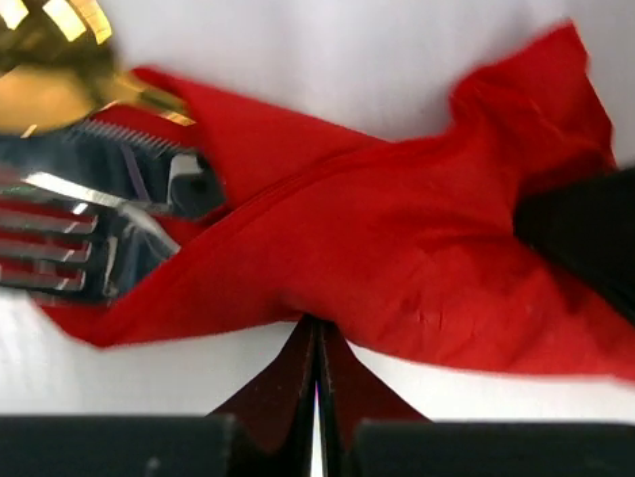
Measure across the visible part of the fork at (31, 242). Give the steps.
Real span ≈ 2.9 cm
Edges: (28, 291), (37, 176)
Span in the image = √((37 - 28)² + (291 - 176)²) = 115 px
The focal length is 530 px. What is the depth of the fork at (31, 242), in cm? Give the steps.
Distance from the camera = focal length · real span / span in the image = 530 · 2.9 / 115 = 13.4 cm
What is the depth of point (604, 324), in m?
0.149
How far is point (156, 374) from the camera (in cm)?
14.5
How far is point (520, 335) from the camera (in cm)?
14.6
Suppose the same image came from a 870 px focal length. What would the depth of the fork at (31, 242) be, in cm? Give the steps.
Distance from the camera = focal length · real span / span in the image = 870 · 2.9 / 115 = 21.9 cm
